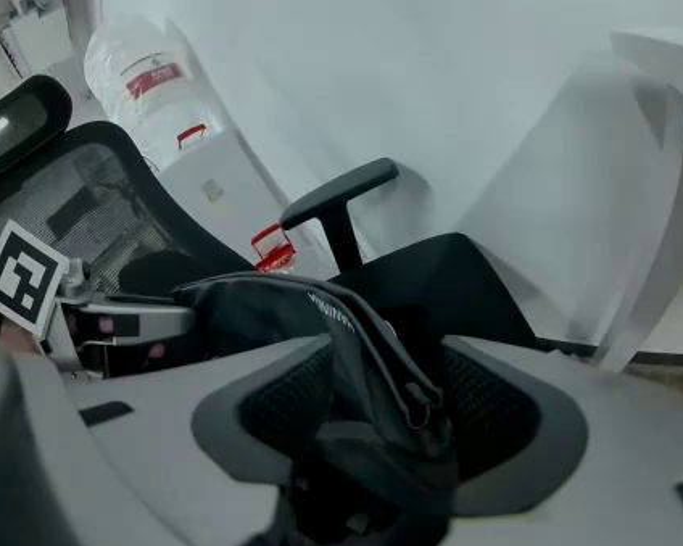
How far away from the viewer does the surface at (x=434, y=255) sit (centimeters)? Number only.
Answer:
45.8
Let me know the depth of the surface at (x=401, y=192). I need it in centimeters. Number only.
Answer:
46.8
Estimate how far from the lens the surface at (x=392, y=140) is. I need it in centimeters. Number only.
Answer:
38.6
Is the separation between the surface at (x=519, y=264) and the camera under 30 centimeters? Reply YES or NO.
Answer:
NO
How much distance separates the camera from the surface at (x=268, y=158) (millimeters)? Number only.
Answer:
706
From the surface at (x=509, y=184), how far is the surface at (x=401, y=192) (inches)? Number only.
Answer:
8.5
